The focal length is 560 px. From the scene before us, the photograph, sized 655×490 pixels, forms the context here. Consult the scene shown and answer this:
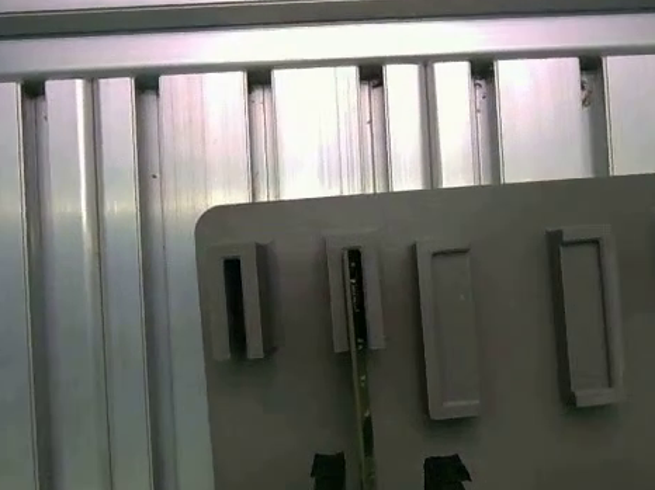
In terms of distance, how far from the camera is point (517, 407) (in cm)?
18.3

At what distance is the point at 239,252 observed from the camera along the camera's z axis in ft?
0.55

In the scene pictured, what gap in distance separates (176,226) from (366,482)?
109 millimetres

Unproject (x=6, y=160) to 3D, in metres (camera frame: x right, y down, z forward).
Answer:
(-0.114, -0.030, 0.202)

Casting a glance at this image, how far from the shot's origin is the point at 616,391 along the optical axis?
17.3cm

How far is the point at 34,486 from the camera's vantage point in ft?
0.64

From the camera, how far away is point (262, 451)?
0.610 feet

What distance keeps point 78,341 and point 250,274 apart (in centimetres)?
7.6

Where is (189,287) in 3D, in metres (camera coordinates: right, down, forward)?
(-0.049, 0.015, 0.198)

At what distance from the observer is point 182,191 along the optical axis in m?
0.20

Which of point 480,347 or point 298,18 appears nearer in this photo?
point 480,347

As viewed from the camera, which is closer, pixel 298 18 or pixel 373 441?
pixel 373 441

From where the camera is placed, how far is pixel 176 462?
19.4 centimetres

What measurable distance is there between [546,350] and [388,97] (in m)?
0.10

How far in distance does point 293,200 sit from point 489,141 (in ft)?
0.24

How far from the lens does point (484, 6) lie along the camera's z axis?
0.658ft

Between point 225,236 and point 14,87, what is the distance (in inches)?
3.67

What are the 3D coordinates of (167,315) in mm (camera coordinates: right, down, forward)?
(-56, 25, 198)

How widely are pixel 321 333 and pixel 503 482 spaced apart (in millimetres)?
80

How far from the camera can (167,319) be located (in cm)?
19.8
